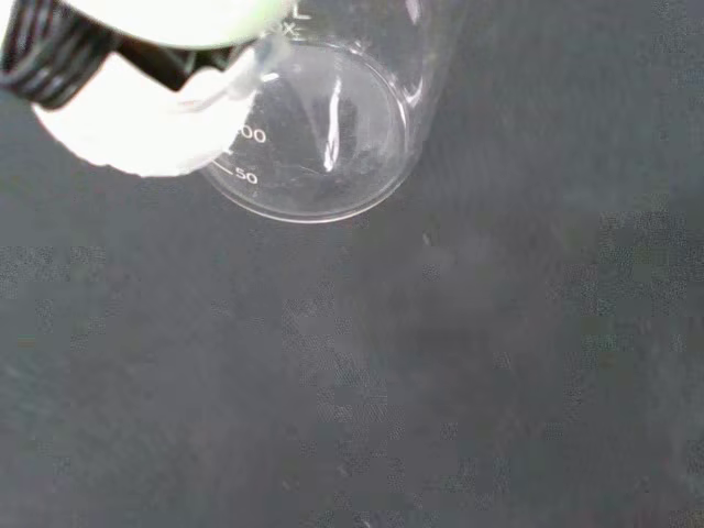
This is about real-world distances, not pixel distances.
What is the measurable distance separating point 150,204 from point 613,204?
15.2cm

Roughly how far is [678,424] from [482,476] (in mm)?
57

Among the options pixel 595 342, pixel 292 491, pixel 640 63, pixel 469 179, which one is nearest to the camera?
pixel 292 491

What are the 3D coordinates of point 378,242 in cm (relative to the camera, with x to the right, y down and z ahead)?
(0.8, -0.7, 21.2)

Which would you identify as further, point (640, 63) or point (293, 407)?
point (640, 63)

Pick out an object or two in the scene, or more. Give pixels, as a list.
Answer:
- beaker [319,138]

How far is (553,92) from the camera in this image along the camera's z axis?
254 mm

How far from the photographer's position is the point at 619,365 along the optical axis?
7.59 inches

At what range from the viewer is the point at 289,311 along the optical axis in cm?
19.8

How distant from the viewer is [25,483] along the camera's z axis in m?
0.168

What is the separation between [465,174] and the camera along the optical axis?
23.0cm

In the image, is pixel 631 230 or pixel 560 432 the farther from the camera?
pixel 631 230

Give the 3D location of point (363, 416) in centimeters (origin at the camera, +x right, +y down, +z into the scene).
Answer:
(0.2, 4.1, 18.1)

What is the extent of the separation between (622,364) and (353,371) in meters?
0.077

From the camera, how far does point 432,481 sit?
0.172 m

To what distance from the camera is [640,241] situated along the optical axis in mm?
217

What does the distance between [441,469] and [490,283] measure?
0.197 ft

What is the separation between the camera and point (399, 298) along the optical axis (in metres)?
0.202
